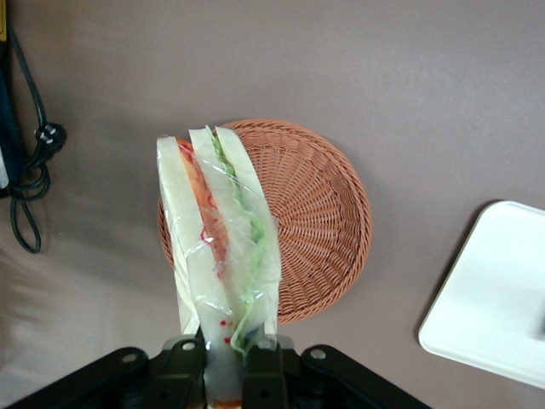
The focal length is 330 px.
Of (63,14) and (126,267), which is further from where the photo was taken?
(126,267)

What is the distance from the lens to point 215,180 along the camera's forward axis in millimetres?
153

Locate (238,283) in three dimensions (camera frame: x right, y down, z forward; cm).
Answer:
(-1.4, 2.9, 12.7)

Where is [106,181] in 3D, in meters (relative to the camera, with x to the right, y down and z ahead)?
(-0.263, -0.042, 0.516)

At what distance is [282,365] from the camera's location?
0.105m

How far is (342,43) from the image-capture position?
422 millimetres

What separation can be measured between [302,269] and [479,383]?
0.361 meters

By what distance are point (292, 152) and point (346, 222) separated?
0.124 m

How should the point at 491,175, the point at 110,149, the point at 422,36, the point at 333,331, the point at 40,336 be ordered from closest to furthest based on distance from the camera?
1. the point at 422,36
2. the point at 491,175
3. the point at 110,149
4. the point at 333,331
5. the point at 40,336

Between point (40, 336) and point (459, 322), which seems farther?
point (40, 336)

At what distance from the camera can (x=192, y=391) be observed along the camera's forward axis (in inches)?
3.49

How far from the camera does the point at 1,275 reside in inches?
23.37

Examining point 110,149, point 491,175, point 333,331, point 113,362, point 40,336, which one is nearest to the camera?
point 113,362

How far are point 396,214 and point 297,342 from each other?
0.900 feet

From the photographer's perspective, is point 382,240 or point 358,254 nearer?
point 358,254

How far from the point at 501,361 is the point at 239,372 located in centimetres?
59.3

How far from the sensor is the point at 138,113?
18.84 inches

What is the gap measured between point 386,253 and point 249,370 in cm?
44.1

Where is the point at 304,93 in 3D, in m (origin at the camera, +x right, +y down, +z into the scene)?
(0.040, -0.156, 0.445)

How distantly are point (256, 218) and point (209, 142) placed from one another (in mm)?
56

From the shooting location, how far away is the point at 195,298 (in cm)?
12.4

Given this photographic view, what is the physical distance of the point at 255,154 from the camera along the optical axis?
465 mm

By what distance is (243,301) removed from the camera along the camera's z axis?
0.124m
